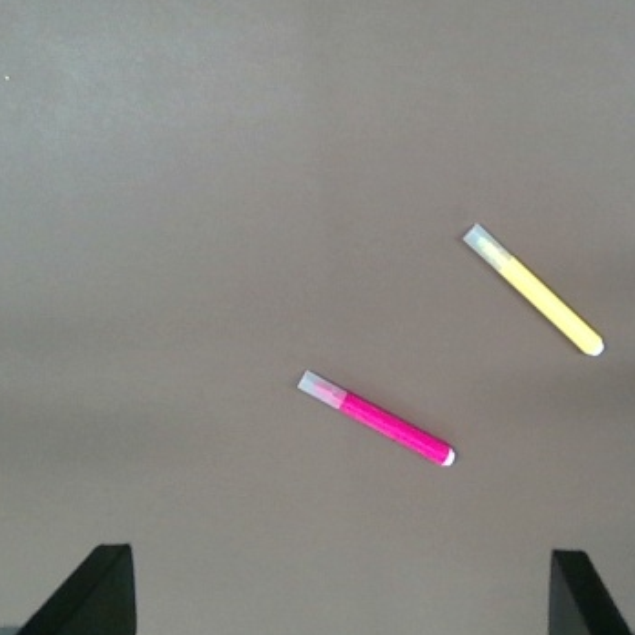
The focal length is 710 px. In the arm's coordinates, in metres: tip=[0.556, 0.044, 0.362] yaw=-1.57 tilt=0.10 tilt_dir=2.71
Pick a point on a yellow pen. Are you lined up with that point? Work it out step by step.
Yellow pen: at (477, 238)
Where the gripper would land: (396, 285)
Error right in the picture ≈ 0.059 m
Error up in the picture ≈ 0.035 m
Picture right, in the arm's axes = (cos(yaw), sin(yaw)) = (cos(-1.57), sin(-1.57)) = (0.001, -1.000)
Picture up, in the arm's axes = (-sin(yaw), cos(yaw)) = (1.000, 0.001)
Move = error right × picture right + error up × picture up = 0.059 × (0.001, -1.000) + 0.035 × (1.000, 0.001) = (0.035, -0.059) m
Goal = tip + move = (0.556, 0.044) + (0.035, -0.059) = (0.591, -0.015) m
Distance to move = √(0.035² + (-0.059)²) = 0.069 m
Lined up (within 0.02 m)? 0.069 ≥ 0.02, so no
